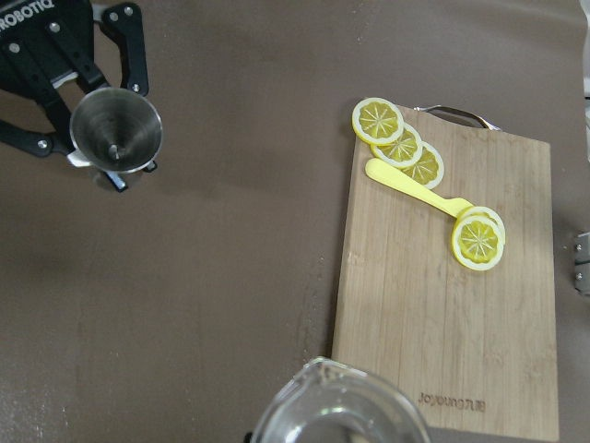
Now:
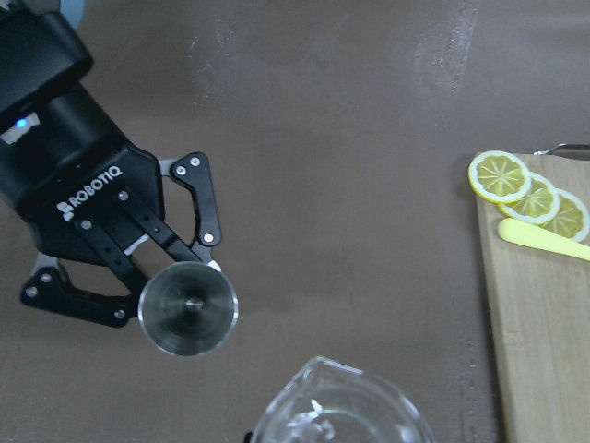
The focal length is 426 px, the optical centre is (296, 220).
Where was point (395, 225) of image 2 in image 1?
[279, 149]
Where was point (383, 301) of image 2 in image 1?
[253, 213]
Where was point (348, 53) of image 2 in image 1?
out of view
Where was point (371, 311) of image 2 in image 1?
[240, 220]
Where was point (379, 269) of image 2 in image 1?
[255, 184]
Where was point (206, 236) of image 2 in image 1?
moved
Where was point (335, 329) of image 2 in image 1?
[203, 231]
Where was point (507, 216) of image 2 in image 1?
[375, 156]
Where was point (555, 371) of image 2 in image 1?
[384, 290]
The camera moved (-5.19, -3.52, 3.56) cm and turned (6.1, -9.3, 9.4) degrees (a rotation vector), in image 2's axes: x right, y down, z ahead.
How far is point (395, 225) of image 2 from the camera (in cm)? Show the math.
In image 1: (279, 149)
Lens distortion: small
Corrected for the turn = (279, 149) rotated by (-6.1, 9.3, -9.4) degrees = (340, 193)
Disparity in x = 340 - 395 = -55 px
Pixels from centre = 340 - 296 = 44 px
Depth = (focal length * move right - pixels from centre * move ahead) / disparity = (426 * (-5.19) - 44 * 3.56) / (-55) = (-2210.94 - 156.64) / (-55) = -2367.58 / (-55) = 43.0 cm
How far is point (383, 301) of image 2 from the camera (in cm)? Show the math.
In image 1: (253, 213)
Lens distortion: small
Corrected for the turn = (253, 213) rotated by (-6.1, 9.3, -9.4) degrees = (325, 260)
Disparity in x = 325 - 383 = -58 px
Pixels from centre = 325 - 296 = 29 px
Depth = (focal length * move right - pixels from centre * move ahead) / disparity = (426 * (-5.19) - 29 * 3.56) / (-58) = (-2210.94 - 103.24) / (-58) = -2314.18 / (-58) = 39.9 cm
